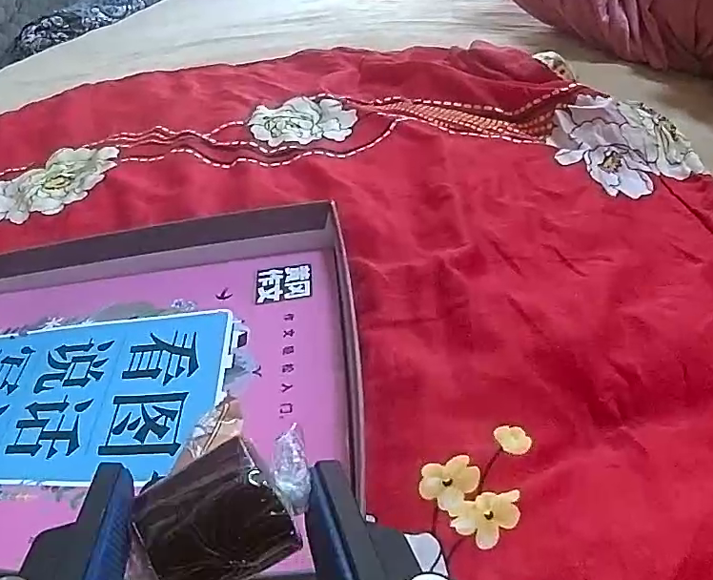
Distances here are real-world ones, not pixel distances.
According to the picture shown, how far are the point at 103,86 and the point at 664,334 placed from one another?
651 mm

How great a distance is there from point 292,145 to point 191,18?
2.411ft

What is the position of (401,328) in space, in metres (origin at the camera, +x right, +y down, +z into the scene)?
(0.022, 0.019, 0.286)

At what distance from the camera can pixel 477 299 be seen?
0.29 m

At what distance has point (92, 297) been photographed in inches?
13.12

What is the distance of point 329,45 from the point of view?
2.354 feet

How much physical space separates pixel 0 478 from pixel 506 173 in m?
0.36

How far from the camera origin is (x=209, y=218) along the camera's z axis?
33.6 centimetres

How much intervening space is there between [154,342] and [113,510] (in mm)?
210

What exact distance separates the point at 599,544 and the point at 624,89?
52.2cm

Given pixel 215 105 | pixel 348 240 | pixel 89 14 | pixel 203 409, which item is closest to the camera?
pixel 203 409

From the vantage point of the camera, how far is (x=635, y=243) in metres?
0.33

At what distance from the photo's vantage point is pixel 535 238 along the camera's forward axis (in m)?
0.34

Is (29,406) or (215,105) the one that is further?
(215,105)

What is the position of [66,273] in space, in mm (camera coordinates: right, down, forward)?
(-185, -12, 344)

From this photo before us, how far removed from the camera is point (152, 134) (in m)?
0.51

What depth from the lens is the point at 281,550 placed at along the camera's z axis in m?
0.11

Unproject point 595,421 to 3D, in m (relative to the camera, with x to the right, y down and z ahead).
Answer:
(0.109, 0.055, 0.243)

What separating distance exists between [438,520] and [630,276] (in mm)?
185

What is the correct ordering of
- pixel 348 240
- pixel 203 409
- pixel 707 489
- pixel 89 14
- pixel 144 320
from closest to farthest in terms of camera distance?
pixel 707 489
pixel 203 409
pixel 144 320
pixel 348 240
pixel 89 14

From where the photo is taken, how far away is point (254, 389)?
26.0 cm

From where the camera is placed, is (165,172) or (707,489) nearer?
(707,489)

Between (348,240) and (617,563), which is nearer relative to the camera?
(617,563)
